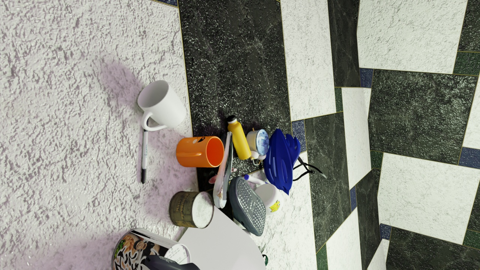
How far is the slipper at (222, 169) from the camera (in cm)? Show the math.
Edge pixels: (229, 131), (218, 208)
Real size across the view ≈ 21.5 cm
Size in pixels = √((229 - 218)² + (208 - 131)²) = 78 px
Focal length ≈ 340 px
Depth = focal length · real size / size in pixels = 340 · 21.5 / 78 = 93.7 cm
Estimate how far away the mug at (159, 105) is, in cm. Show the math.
Edge pixels: (157, 80), (166, 127)
Real size across the view ≈ 10.9 cm
Size in pixels = √((166 - 157)² + (127 - 80)²) = 48 px
Depth = focal length · real size / size in pixels = 340 · 10.9 / 48 = 77.2 cm
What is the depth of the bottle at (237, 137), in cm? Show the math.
Edge pixels: (230, 115), (246, 159)
Real size across the view ≈ 14.6 cm
Size in pixels = √((246 - 230)² + (159 - 115)²) = 47 px
Depth = focal length · real size / size in pixels = 340 · 14.6 / 47 = 105.6 cm
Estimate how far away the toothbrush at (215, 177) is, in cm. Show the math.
Edge pixels: (208, 182), (235, 168)
Real size across the view ≈ 9.0 cm
Size in pixels = √((235 - 208)² + (182 - 168)²) = 30 px
Depth = focal length · real size / size in pixels = 340 · 9.0 / 30 = 102.0 cm
